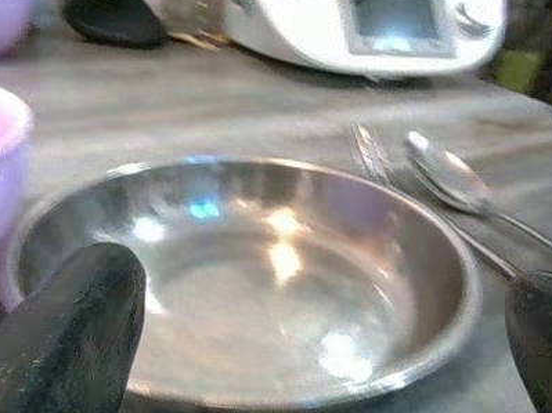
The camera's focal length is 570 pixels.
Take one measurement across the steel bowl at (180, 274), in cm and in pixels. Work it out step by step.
Physical span ≈ 14.9 cm
Edge pixels: (8, 250), (477, 317)
Span in pixels = √((477 − 8)² + (317 − 250)²) = 474 px
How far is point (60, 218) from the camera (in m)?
0.202
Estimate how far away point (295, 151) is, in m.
0.365
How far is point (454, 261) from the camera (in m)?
0.210
